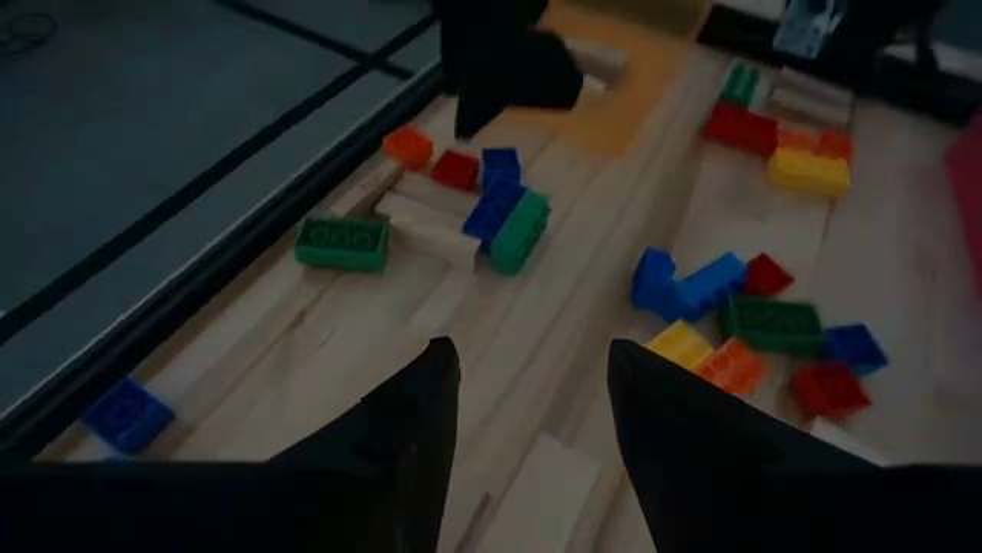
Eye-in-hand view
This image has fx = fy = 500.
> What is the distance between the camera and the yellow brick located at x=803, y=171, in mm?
Approximately 452 millimetres
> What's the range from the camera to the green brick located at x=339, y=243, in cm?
Approximately 37.1 centimetres
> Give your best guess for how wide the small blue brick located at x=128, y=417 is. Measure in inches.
Approximately 1.5 inches
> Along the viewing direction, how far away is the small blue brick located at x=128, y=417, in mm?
Approximately 286 millimetres
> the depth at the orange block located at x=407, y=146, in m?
Approximately 0.439 metres
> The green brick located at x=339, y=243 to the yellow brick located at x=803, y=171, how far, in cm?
Approximately 41.4 centimetres
